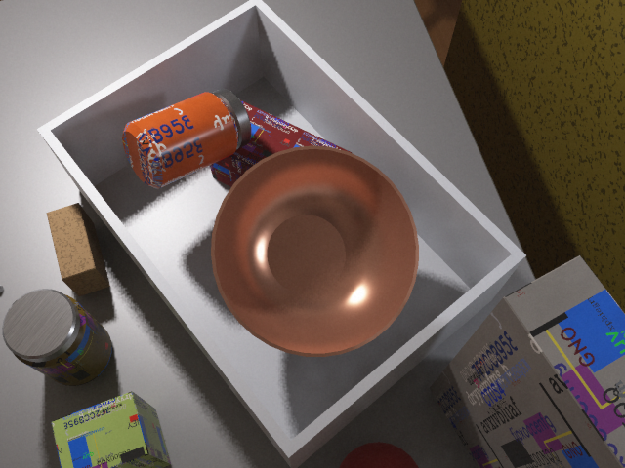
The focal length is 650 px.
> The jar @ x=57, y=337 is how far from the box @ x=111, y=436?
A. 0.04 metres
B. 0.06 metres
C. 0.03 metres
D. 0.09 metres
D
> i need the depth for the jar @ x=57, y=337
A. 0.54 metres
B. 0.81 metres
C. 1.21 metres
A
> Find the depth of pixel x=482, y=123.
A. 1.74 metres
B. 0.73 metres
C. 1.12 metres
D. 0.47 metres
C
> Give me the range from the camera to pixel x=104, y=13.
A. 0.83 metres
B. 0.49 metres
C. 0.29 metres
A
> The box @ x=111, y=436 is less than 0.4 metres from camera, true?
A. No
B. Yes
A
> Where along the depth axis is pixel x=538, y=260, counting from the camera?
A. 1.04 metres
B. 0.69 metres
A
